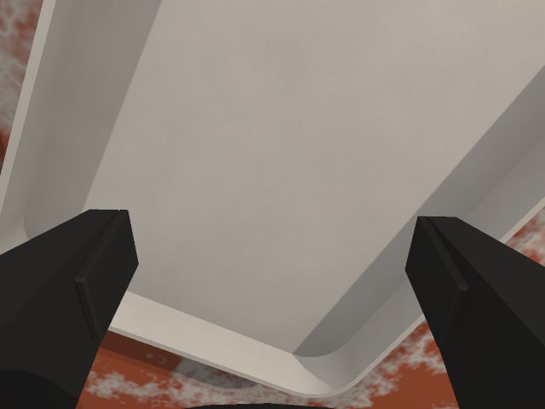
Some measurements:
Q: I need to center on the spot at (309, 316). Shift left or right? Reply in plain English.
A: It's right for the spot at (309, 316).
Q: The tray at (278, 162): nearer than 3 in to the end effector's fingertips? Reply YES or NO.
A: NO.
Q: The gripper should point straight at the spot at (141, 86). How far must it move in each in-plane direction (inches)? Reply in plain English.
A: Shift it 2.2 in to the left and 0.5 in up.
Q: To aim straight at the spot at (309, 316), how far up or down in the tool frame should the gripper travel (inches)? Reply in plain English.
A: Offset is 4.9 in down.
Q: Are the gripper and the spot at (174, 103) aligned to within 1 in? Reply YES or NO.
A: NO.
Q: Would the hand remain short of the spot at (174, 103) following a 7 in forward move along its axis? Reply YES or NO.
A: NO.
